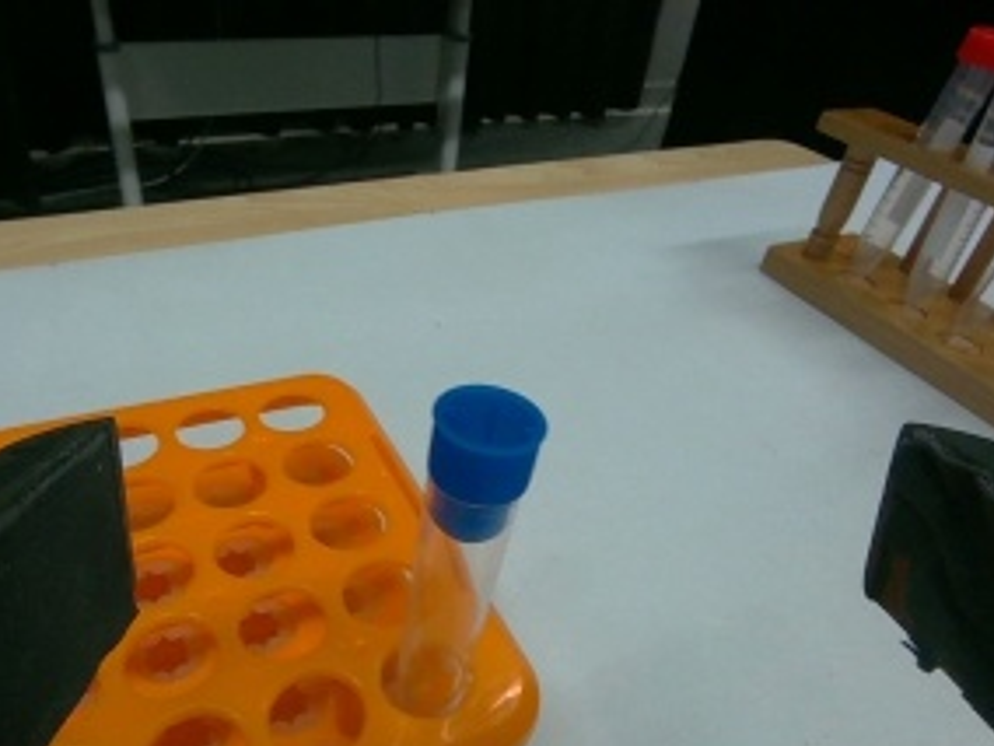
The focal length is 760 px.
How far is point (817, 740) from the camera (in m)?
0.200
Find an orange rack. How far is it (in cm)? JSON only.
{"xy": [239, 737], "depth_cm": 13.8}
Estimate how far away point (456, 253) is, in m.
0.398
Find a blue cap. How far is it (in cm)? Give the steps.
Position in the image: (484, 418)
Edge pixels: (479, 501), (494, 386)
Apparent size = √((494 − 479)² + (501 − 386)²) = 116 px
Physical size ≈ 1.7 cm
Depth = focal length × physical size / apparent size = 760 × 1.7 / 116 = 11.1 cm
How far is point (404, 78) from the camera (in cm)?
175.1
